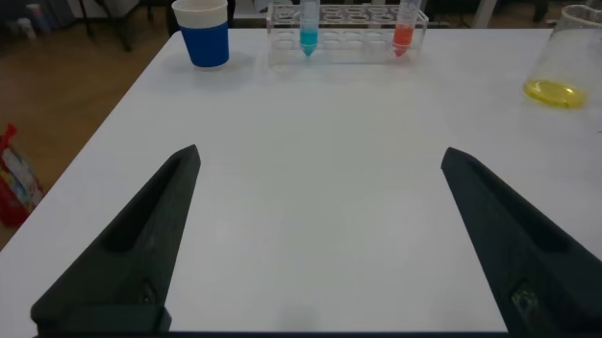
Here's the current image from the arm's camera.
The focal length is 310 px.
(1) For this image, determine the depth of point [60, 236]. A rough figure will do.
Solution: It's about 26 cm away.
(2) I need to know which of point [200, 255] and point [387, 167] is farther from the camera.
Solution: That would be point [387, 167].
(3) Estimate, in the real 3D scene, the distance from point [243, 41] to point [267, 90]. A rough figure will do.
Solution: My estimate is 19 cm.
